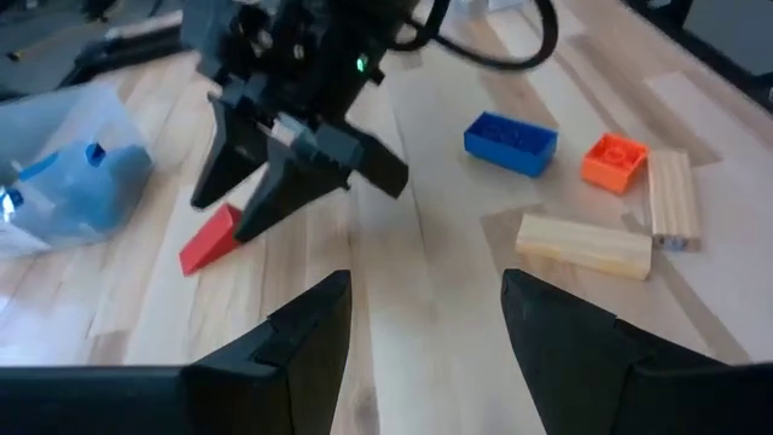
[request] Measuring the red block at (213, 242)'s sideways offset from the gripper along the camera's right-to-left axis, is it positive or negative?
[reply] positive
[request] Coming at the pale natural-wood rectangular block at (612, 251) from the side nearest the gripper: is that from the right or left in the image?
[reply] left
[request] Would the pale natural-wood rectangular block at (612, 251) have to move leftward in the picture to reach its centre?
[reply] yes
